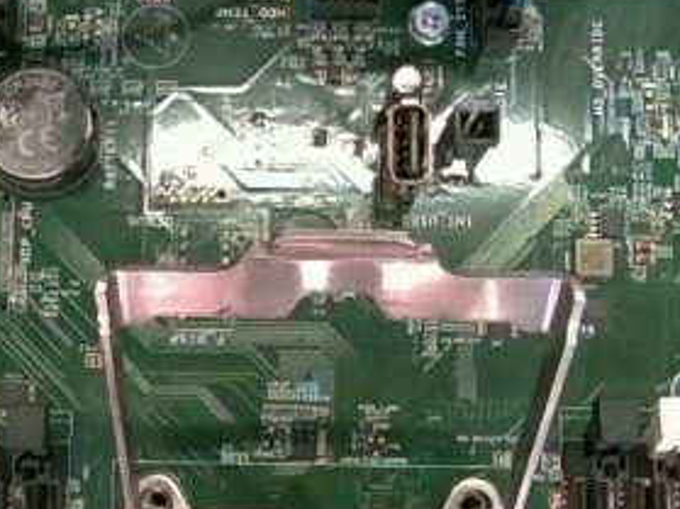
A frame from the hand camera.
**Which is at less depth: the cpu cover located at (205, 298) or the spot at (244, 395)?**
The cpu cover located at (205, 298)

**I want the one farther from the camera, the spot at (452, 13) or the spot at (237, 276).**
The spot at (452, 13)

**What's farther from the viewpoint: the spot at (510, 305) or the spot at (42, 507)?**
The spot at (42, 507)

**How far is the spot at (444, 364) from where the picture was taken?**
17.3 cm

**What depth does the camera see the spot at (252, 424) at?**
16.8 cm

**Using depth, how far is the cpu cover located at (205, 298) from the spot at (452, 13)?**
9.0 cm

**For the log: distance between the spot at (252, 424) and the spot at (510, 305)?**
6.2 cm

